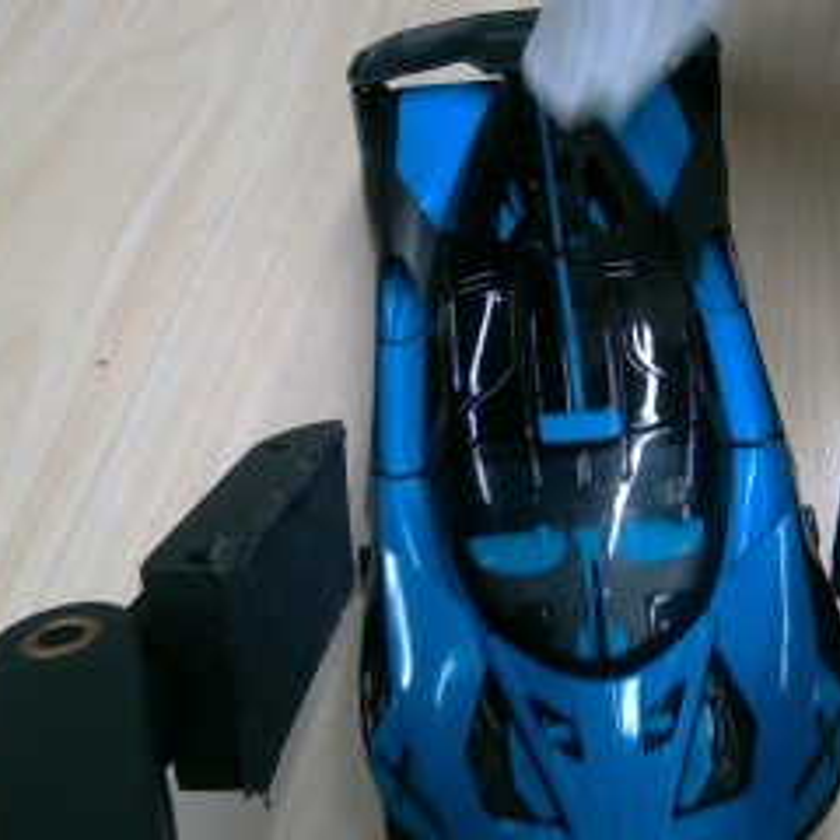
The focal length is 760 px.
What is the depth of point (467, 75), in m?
0.12
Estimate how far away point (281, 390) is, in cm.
14.8
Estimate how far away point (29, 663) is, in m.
0.06
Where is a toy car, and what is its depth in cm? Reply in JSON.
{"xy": [607, 673], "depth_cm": 8.5}
